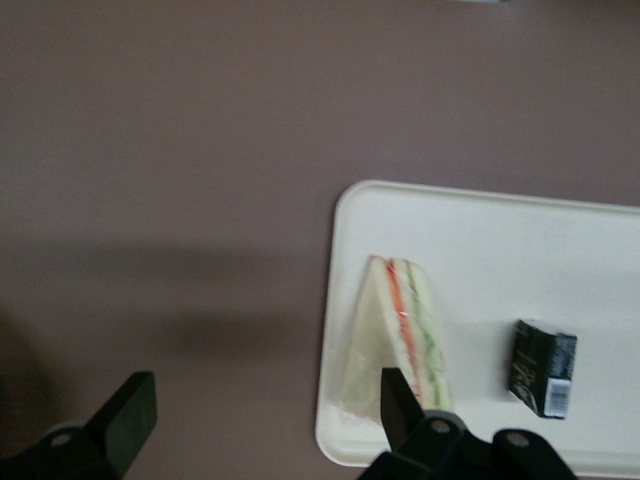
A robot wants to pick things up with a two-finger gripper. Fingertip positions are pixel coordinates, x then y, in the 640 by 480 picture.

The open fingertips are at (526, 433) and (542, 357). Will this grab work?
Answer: No

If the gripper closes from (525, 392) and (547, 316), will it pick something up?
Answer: No

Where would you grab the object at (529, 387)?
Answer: [[514, 407], [560, 321]]

